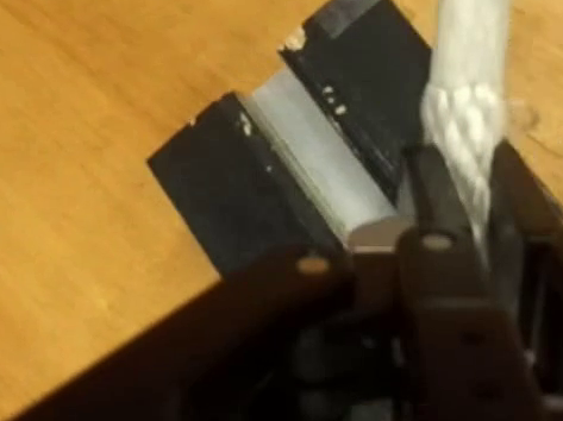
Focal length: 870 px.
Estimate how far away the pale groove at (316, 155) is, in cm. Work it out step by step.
Actual size ~ 1.4 cm
Edges: (292, 173), (343, 138)
Size in the image = sqrt((343 - 292)**2 + (173 - 138)**2) = 62 px
Depth = focal length * actual size / size in the image = 870 * 1.4 / 62 = 19.6 cm
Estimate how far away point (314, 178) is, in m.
0.188
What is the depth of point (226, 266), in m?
0.191
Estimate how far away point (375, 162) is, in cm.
17.9
